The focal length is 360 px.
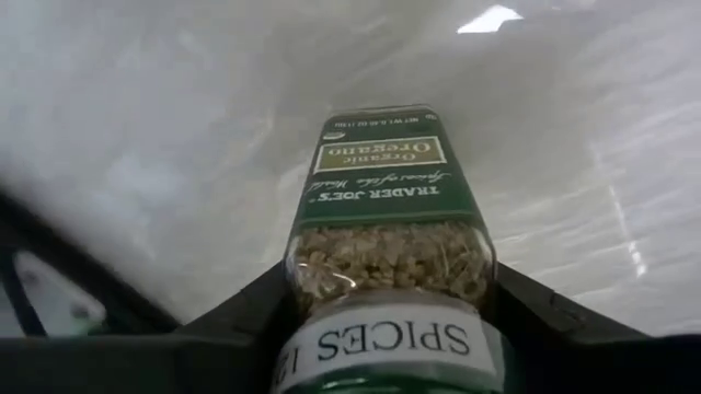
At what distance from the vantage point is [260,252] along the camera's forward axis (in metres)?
0.19

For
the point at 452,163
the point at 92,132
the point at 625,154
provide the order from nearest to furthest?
1. the point at 452,163
2. the point at 625,154
3. the point at 92,132

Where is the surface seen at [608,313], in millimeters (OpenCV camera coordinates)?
(131, 58, 180)

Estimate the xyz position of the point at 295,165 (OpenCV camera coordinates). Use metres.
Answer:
(-0.025, -0.015, 0.155)

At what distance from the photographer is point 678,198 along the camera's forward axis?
5.57 inches

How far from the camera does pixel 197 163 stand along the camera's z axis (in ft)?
0.52

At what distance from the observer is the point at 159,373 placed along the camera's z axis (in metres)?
0.04

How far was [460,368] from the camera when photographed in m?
0.06

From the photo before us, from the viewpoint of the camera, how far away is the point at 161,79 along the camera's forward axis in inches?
5.52

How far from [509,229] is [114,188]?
19.0cm

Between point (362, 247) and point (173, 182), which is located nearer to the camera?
point (362, 247)

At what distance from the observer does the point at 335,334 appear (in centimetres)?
6.0

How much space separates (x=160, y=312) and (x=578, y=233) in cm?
23.6

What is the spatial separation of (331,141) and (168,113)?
0.08 meters

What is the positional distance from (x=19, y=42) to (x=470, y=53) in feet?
0.57

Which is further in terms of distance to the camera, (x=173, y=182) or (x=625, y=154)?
(x=173, y=182)

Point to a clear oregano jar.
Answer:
[377, 208]

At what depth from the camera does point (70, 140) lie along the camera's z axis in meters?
0.16
